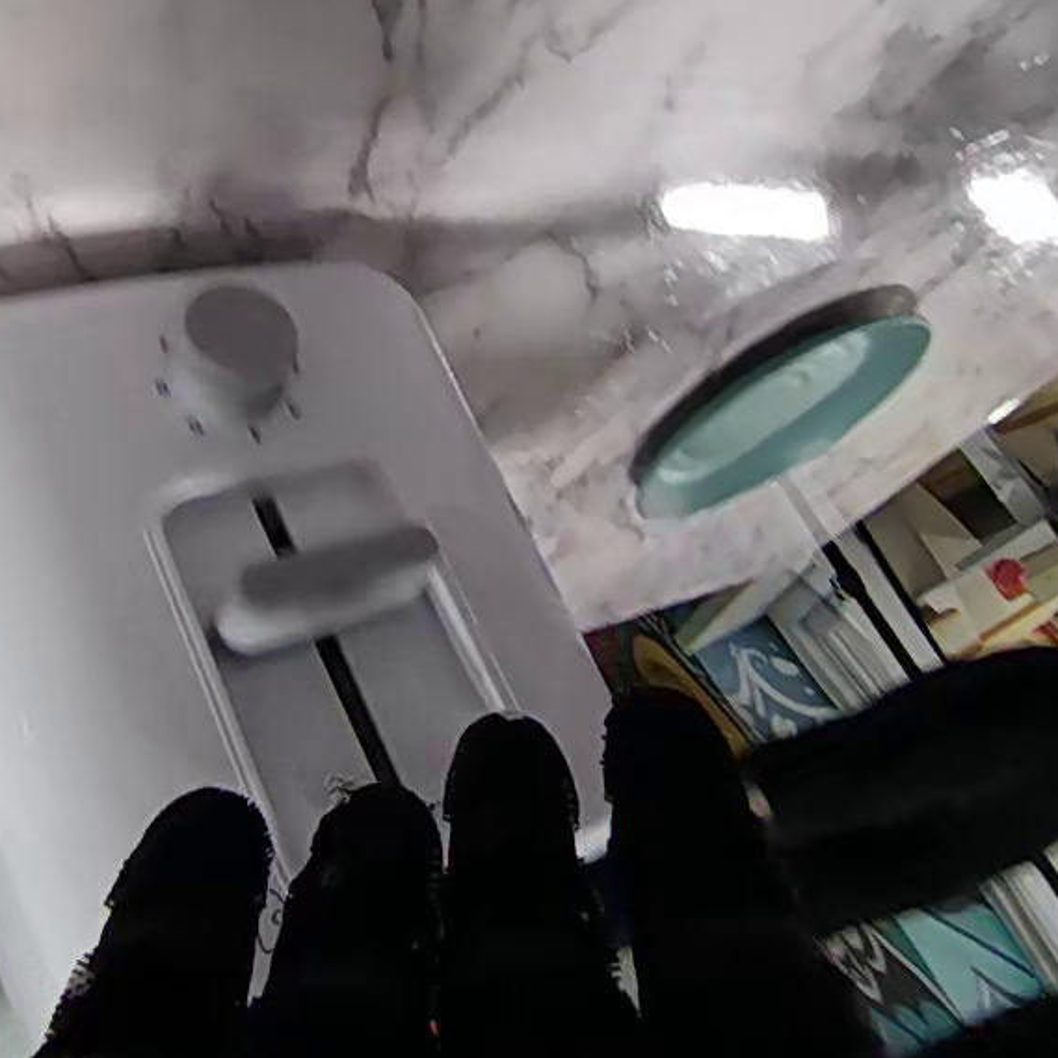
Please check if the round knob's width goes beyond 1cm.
Yep
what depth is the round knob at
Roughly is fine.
21cm
